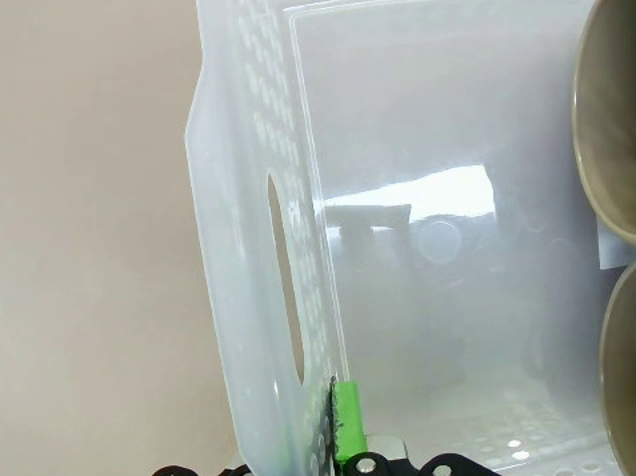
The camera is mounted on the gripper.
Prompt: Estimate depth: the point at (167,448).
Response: around 22.8 centimeters

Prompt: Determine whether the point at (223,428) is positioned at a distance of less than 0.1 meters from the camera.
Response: no

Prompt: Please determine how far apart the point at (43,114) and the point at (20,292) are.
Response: around 10.3 centimeters

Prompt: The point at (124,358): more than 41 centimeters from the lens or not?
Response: no

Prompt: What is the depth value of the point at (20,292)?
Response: around 24.1 centimeters

